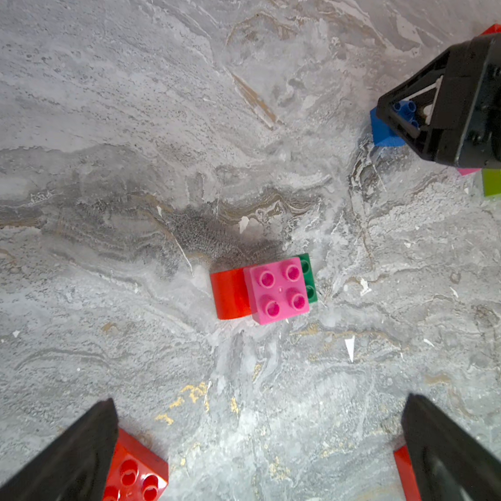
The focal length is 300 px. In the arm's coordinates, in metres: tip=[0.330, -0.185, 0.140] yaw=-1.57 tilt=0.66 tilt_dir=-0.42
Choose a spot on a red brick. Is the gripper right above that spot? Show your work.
Red brick: at (229, 294)
Going straight down, the gripper lands at: (207, 339)
Error right in the picture ~ 0.012 m
Error up in the picture ~ 0.031 m
Picture right, in the arm's axes = (cos(yaw), sin(yaw)) = (cos(-1.57), sin(-1.57)) = (0.001, -1.000)
Picture up, in the arm's axes = (-sin(yaw), cos(yaw)) = (1.000, 0.001)
Move = error right * picture right + error up * picture up = 0.012 * (0.001, -1.000) + 0.031 * (1.000, 0.001) = (0.031, -0.012) m
New position = tip + move = (0.330, -0.185) + (0.031, -0.012) = (0.361, -0.197) m
Distance to move = sqrt(0.031**2 + (-0.012)**2) = 0.033 m
Lined up (within 0.02 m)? 0.033 >= 0.02, so no
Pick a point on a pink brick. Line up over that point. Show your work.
Pink brick: at (277, 289)
Going straight down, the gripper lands at: (207, 339)
Error right in the picture ~ 0.032 m
Error up in the picture ~ 0.034 m
Picture right, in the arm's axes = (cos(yaw), sin(yaw)) = (cos(-1.57), sin(-1.57)) = (0.001, -1.000)
Picture up, in the arm's axes = (-sin(yaw), cos(yaw)) = (1.000, 0.001)
Move = error right * picture right + error up * picture up = 0.032 * (0.001, -1.000) + 0.034 * (1.000, 0.001) = (0.034, -0.032) m
New position = tip + move = (0.330, -0.185) + (0.034, -0.032) = (0.364, -0.217) m
Distance to move = sqrt(0.034**2 + (-0.032)**2) = 0.047 m
Already lined up (within 0.02 m)? 0.047 >= 0.02, so no
